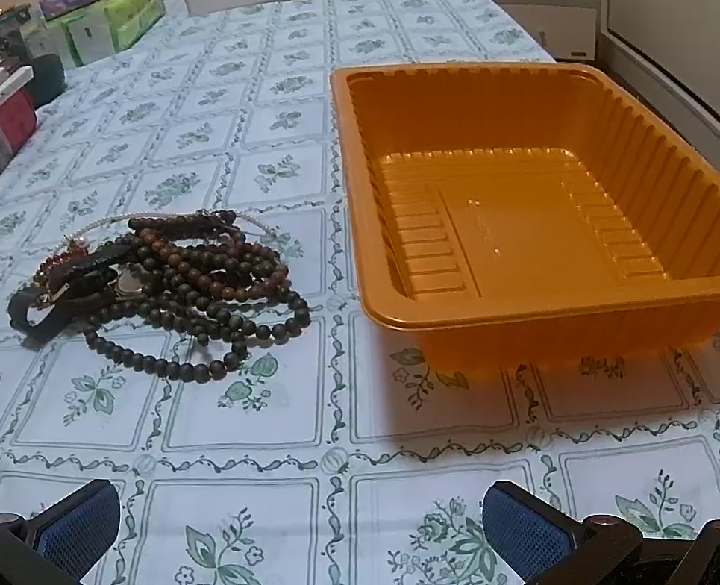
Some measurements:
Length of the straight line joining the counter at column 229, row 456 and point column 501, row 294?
0.165 m
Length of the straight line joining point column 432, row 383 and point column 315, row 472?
0.068 m
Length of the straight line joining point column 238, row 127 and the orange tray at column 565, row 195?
0.294 m
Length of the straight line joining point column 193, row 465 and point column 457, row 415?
0.118 m
